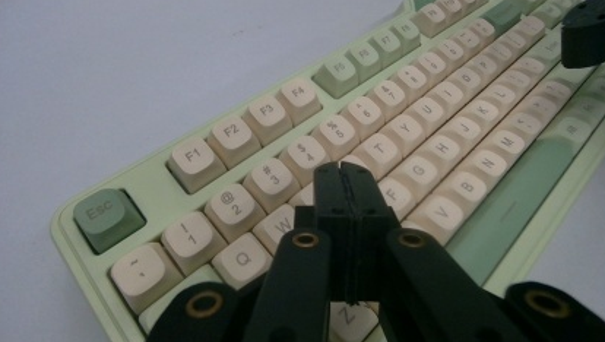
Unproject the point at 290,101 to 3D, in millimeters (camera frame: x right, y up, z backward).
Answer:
(-6, 32, -148)

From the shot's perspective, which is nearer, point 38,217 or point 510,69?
point 38,217

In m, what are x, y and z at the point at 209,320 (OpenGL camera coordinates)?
(-0.016, -0.025, -0.053)

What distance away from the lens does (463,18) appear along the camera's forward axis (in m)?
0.210

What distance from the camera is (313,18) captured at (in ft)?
0.838

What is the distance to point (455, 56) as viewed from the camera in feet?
0.591

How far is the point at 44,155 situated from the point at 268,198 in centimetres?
13.5

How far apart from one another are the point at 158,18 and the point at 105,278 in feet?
0.695

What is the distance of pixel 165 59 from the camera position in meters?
0.220

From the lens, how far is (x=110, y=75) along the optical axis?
0.209 m

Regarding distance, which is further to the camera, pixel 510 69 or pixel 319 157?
pixel 510 69

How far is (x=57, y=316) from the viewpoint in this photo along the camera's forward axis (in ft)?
0.419

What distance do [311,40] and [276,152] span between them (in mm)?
134

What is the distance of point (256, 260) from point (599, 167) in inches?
8.02

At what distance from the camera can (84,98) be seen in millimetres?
196

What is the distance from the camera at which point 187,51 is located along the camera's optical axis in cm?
22.5

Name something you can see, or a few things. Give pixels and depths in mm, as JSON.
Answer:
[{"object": "keyboard", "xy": [447, 104], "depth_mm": 163}]

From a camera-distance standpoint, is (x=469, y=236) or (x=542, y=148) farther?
(x=542, y=148)
